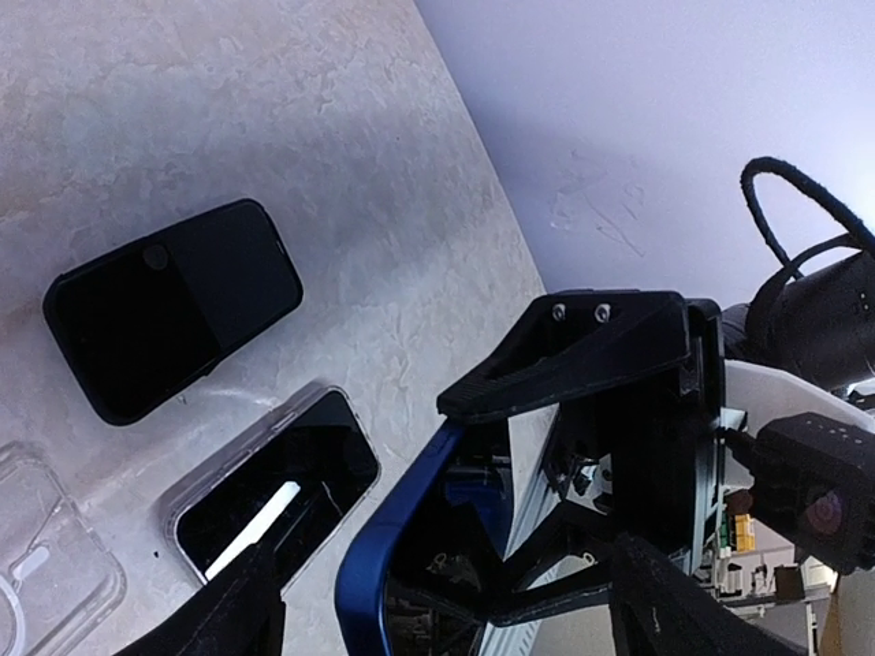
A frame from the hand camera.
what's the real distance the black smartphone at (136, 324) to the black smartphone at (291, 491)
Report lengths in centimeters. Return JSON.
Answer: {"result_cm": 12.6}
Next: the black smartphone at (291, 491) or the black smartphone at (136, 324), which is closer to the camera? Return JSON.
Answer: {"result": "black smartphone at (136, 324)"}
